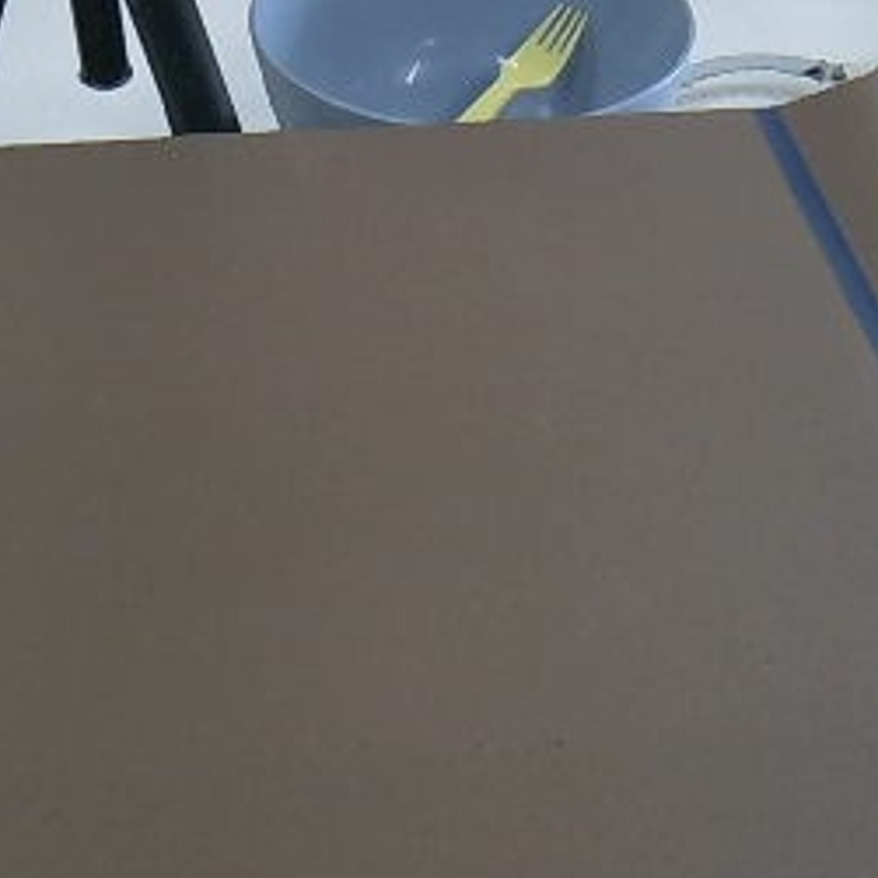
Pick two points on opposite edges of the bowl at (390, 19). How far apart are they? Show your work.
Actual size ~ 19.4 cm
Edges: (254, 29), (690, 8)
Apparent size = sqrt((690 - 254)**2 + (29 - 8)**2) = 437 px
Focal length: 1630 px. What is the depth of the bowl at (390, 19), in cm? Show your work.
Distance = focal length * actual size / apparent size = 1630 * 19.4 / 437 = 72.4 cm
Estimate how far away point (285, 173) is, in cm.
61.9
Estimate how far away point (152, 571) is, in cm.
48.0
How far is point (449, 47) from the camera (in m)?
0.785
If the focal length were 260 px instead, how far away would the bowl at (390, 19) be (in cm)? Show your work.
Distance = focal length * actual size / apparent size = 260 * 19.4 / 437 = 11.5 cm
